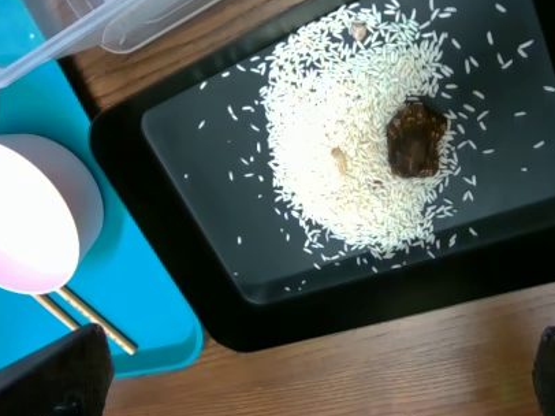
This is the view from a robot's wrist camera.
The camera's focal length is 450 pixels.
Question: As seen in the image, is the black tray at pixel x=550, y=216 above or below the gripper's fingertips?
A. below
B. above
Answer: B.

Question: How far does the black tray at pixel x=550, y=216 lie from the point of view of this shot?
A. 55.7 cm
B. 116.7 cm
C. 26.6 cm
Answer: C.

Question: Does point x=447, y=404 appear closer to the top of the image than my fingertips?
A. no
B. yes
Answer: A.

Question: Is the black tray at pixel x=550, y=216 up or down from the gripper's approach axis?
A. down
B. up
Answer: A.

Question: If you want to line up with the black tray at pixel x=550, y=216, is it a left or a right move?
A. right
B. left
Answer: A.

